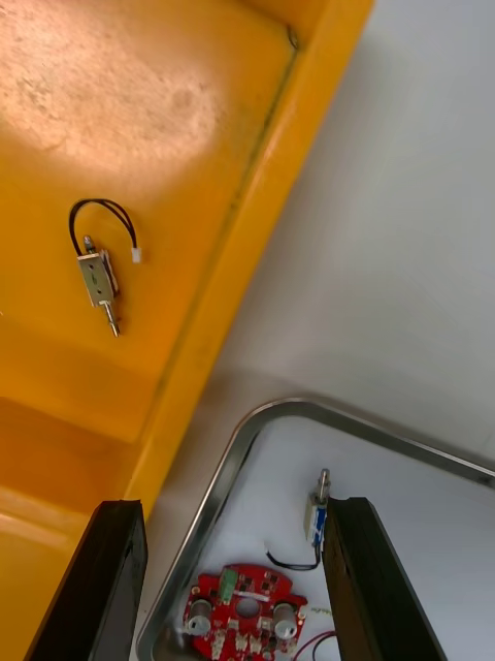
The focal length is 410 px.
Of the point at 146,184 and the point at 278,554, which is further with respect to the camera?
the point at 278,554

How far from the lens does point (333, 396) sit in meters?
0.270

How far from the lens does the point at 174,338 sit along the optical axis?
258 mm

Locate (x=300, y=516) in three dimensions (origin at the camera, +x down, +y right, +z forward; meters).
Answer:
(0.141, 0.045, 0.290)

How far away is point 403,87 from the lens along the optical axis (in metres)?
0.222

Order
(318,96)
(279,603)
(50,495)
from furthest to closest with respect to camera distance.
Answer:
(279,603)
(50,495)
(318,96)

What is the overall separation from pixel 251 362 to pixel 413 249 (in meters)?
0.122

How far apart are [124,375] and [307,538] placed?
168mm

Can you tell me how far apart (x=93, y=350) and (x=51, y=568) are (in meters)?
0.180

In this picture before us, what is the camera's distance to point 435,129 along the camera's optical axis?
8.96 inches

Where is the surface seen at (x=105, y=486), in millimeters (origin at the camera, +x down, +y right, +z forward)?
(98, -78, 238)

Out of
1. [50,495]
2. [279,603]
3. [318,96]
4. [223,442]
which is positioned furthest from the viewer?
[279,603]

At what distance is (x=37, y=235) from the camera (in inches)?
9.47

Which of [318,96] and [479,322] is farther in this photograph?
[479,322]

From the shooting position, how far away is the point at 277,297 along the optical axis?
253mm

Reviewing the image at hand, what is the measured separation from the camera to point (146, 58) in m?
0.216

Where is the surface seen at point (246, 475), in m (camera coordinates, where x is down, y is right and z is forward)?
(0.107, 0.006, 0.281)

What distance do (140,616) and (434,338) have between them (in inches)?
12.14

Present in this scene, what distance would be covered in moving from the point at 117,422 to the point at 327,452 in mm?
144

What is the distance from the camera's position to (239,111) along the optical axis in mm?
223

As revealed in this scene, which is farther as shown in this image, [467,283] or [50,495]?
[467,283]

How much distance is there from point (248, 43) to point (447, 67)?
11.0cm

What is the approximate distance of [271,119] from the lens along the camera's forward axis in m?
0.224
